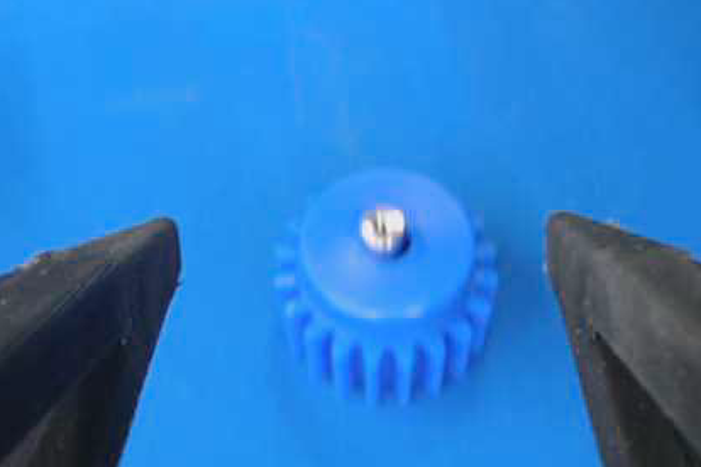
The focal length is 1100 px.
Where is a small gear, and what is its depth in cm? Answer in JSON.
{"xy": [385, 280], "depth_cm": 29.7}
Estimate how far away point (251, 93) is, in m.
0.39
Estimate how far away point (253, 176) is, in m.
0.37
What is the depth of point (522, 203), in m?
0.36
